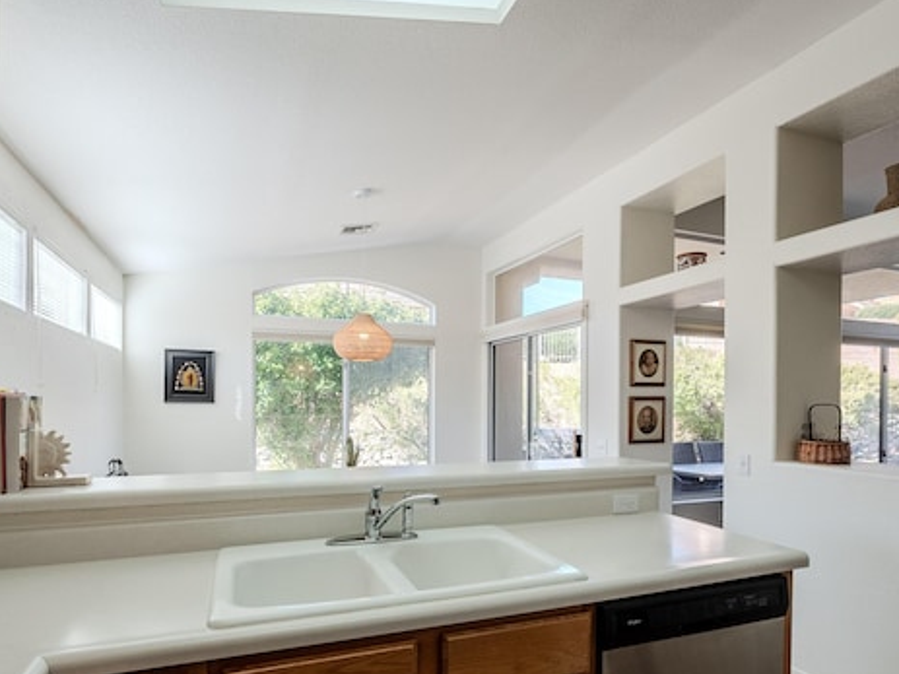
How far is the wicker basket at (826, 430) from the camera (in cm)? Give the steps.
Edges: (824, 402), (824, 464)
Physical span ≈ 28.8 cm
Apparent span = 464 − 402 = 62 px
Focal length ≈ 570 px
Distance = focal length × physical span / apparent span = 570 × 28.8 / 62 = 264.8 cm
